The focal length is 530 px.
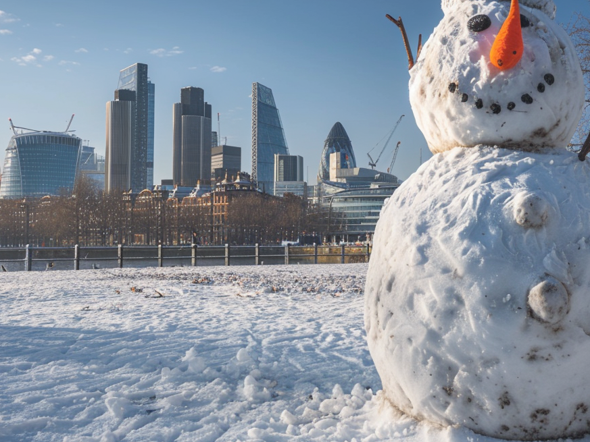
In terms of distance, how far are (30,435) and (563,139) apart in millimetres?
3817

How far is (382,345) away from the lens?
2.97m

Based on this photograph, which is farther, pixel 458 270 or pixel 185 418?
pixel 185 418

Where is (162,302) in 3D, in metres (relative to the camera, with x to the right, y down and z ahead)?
(-2.37, 1.48, 9.83)

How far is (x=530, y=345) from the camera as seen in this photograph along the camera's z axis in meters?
2.45

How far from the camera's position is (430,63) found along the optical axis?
3172mm

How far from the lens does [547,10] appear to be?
3.28 metres

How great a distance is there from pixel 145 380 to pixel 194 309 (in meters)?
4.30

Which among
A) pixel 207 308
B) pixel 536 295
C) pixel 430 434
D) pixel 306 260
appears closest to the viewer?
pixel 536 295

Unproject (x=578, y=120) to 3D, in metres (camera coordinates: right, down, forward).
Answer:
(1.73, -0.62, 3.11)

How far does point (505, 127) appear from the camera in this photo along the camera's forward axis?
2945mm

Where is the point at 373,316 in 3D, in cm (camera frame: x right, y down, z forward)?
(46, 56, 306)

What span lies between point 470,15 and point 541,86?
2.06 ft

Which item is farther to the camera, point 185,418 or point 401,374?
point 185,418

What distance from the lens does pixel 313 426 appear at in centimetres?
335

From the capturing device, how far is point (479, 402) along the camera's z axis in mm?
2626

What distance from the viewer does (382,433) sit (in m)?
3.01

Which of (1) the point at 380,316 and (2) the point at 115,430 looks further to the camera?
(2) the point at 115,430

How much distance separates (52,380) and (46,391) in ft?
1.07

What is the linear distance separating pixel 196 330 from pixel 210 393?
279 cm

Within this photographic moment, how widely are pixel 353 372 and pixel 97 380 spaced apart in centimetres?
225

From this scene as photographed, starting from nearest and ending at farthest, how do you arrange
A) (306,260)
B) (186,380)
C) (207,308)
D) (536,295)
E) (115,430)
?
(536,295) → (115,430) → (186,380) → (207,308) → (306,260)

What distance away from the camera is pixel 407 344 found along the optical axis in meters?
2.78
